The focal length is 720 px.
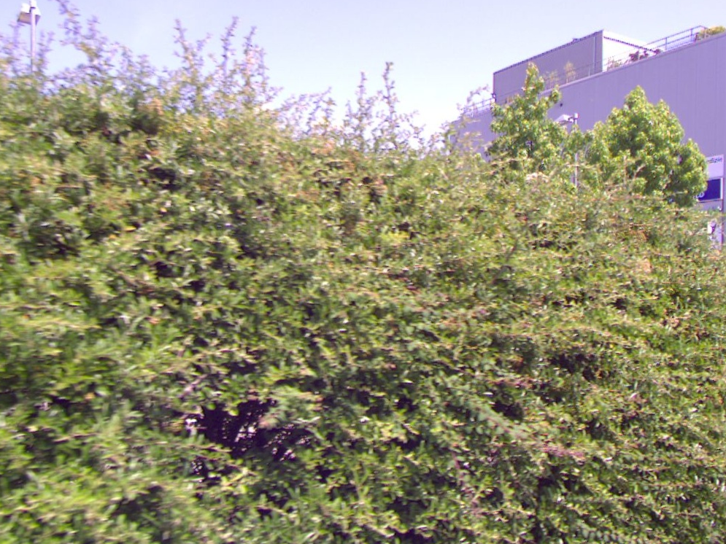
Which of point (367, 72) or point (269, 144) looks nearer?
point (269, 144)

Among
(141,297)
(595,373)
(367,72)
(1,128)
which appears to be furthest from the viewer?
(1,128)

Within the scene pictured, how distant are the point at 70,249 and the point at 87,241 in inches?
2.2

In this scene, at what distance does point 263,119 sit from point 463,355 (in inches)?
35.6

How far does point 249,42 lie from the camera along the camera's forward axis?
2.07 metres

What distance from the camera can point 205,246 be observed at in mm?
1661

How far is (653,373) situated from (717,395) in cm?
42

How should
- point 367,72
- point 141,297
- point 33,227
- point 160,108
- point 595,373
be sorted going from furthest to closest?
point 367,72 → point 595,373 → point 160,108 → point 33,227 → point 141,297

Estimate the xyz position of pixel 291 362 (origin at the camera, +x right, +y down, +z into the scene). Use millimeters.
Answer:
(-173, 207, 1703)

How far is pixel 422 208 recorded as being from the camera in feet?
7.08

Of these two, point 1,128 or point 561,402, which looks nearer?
point 561,402

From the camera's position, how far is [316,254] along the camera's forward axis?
6.26 feet

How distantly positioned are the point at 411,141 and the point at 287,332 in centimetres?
112

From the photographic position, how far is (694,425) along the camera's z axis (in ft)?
8.02

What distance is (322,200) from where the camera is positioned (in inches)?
80.2

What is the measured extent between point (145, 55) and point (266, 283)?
99 cm

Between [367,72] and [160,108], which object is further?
[367,72]

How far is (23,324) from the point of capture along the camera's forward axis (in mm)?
1381

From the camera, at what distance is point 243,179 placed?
1775 mm

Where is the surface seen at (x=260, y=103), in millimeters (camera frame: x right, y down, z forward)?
(-337, -525, 2330)

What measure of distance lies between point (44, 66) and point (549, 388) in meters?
1.84

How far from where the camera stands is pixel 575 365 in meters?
2.29

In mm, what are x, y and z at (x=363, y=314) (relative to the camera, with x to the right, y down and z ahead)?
(-2, 107, 1868)
